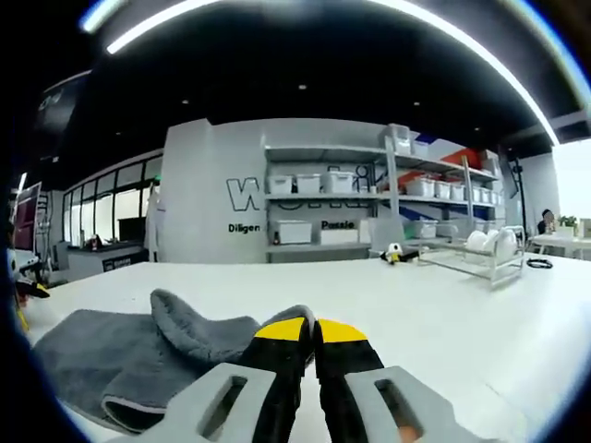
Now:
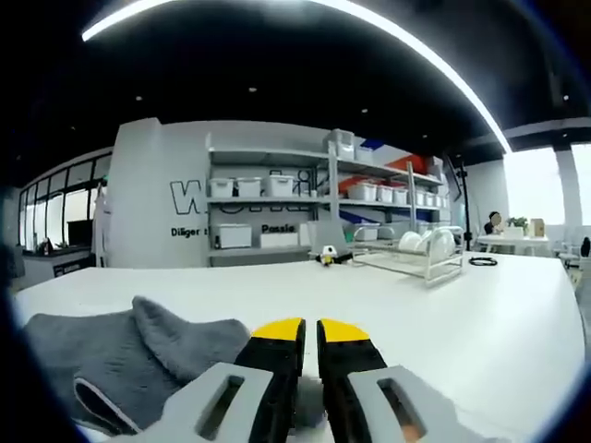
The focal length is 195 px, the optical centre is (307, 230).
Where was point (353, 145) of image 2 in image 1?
[409, 139]
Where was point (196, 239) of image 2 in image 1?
[254, 235]
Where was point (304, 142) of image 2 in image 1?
[360, 138]
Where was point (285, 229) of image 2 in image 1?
[345, 225]
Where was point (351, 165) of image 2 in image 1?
[408, 160]
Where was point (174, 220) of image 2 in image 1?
[232, 216]
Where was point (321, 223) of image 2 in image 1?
[381, 220]
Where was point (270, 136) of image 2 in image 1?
[325, 132]
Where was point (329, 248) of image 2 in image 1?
[394, 246]
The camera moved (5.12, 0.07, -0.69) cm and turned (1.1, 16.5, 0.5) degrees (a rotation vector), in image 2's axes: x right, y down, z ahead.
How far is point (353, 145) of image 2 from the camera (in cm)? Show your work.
Same point in image 1: (409, 139)
Lens distortion: too large to triangulate
Depth by eye ≈ 255.5 cm
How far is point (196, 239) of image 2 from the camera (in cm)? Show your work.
Same point in image 1: (254, 235)
Lens distortion: too large to triangulate
Depth by eye ≈ 230.7 cm
